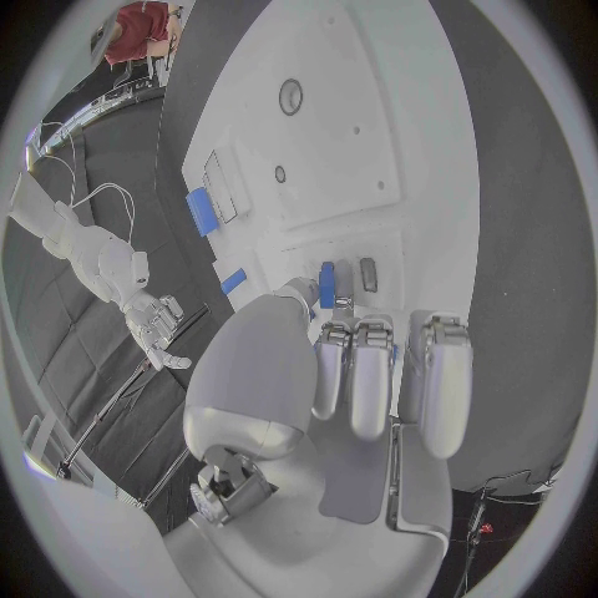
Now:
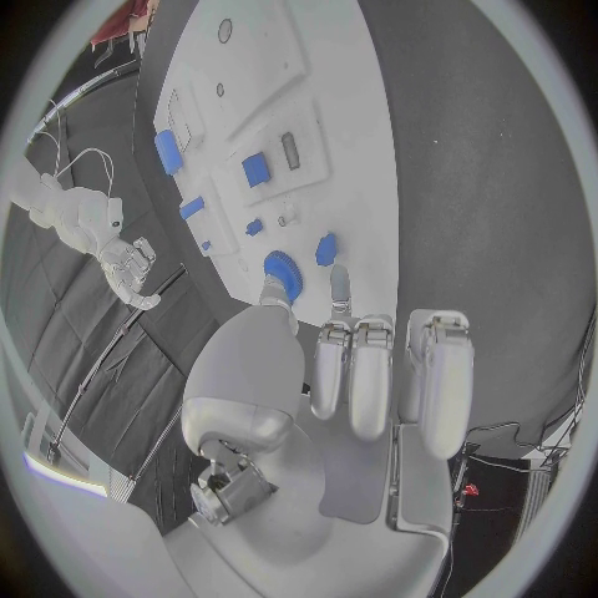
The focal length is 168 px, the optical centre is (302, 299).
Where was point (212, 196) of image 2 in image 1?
[255, 270]
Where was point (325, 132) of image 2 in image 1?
[407, 266]
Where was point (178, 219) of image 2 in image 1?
[207, 270]
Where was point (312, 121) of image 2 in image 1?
[397, 256]
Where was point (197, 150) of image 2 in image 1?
[239, 221]
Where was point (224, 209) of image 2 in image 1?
[270, 288]
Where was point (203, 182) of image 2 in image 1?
[247, 258]
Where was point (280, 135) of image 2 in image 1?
[359, 257]
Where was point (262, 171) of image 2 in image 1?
[332, 286]
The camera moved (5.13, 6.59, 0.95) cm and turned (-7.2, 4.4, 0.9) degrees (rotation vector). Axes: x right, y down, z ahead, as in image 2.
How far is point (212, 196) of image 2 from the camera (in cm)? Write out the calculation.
In image 1: (255, 270)
Lens distortion: too large to triangulate
Depth ≈ 21.0 cm
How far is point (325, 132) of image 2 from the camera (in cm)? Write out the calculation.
In image 1: (407, 266)
Lens distortion: too large to triangulate
Depth ≈ 10.3 cm
